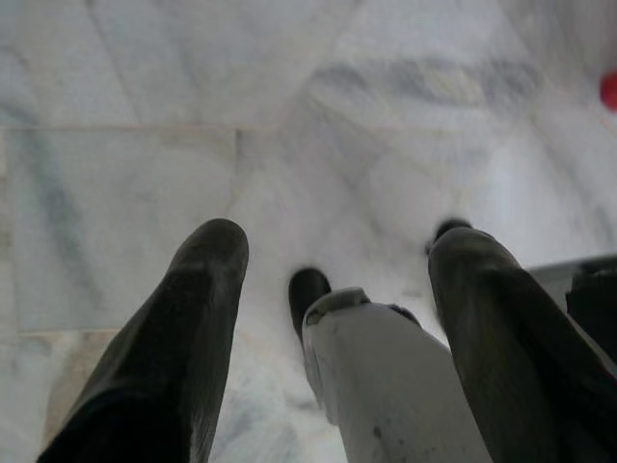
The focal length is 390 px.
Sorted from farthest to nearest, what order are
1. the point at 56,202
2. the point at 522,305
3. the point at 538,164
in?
the point at 538,164
the point at 56,202
the point at 522,305

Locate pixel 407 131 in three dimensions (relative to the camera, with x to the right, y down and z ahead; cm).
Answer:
(15.5, -16.6, 64.4)

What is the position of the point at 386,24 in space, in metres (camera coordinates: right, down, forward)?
(0.118, -0.336, 0.629)

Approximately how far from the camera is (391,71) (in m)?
0.635

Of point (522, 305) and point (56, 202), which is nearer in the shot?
point (522, 305)

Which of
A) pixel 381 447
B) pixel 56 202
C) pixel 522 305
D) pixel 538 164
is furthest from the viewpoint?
pixel 538 164

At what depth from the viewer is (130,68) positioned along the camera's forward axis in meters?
0.602

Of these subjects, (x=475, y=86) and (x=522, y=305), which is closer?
(x=522, y=305)

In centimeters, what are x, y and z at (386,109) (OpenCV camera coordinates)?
(11.9, -20.1, 63.8)

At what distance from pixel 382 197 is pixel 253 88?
0.885 ft

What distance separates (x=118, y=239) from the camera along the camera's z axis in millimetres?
616

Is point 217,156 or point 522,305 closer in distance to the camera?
point 522,305

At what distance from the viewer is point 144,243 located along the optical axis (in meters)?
0.619

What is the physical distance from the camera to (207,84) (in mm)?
611

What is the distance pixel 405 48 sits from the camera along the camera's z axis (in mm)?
635

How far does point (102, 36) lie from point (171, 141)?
0.188m

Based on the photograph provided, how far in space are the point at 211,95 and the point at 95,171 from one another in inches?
8.45

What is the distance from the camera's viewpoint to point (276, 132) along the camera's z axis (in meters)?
0.625

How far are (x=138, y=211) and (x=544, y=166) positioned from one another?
0.678m

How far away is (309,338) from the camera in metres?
0.323

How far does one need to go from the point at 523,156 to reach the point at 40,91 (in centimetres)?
78.2

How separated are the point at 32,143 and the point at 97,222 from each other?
0.154m

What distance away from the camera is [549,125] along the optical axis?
2.190 ft
